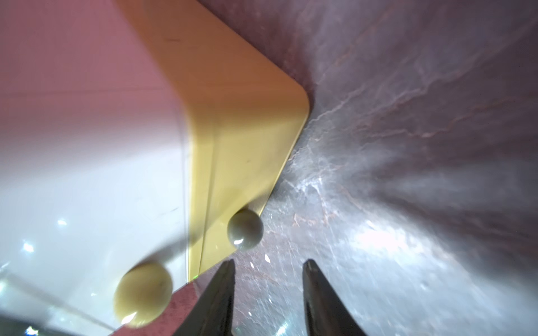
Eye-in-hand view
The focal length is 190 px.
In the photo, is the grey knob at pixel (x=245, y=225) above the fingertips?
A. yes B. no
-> A. yes
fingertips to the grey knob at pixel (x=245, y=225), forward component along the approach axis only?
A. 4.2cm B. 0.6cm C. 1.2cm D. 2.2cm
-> A. 4.2cm
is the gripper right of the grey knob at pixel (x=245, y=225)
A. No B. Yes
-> B. Yes
